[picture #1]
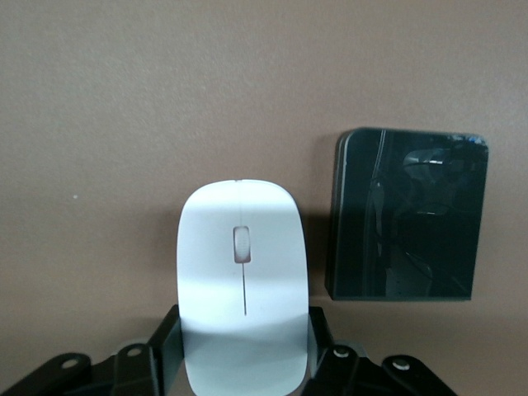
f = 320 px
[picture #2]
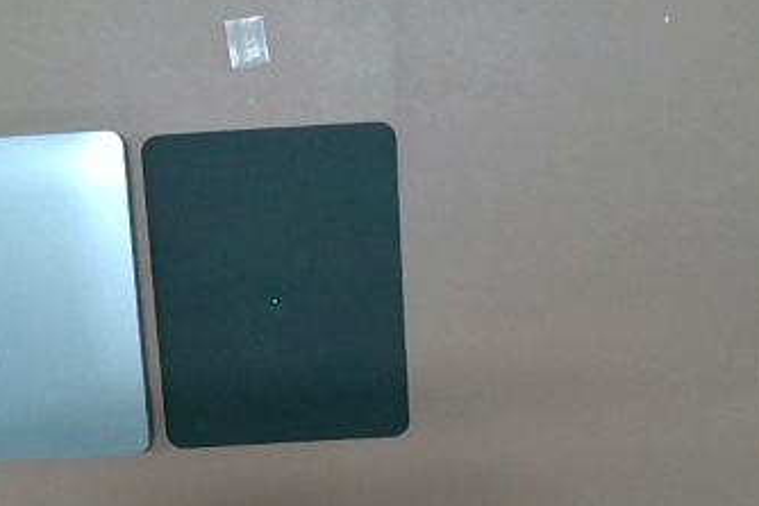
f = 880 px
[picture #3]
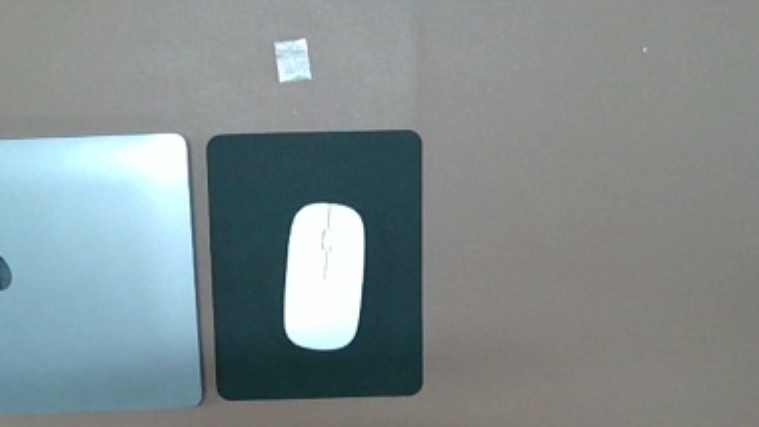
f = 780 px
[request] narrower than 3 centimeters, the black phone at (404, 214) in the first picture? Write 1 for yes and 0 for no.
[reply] 0
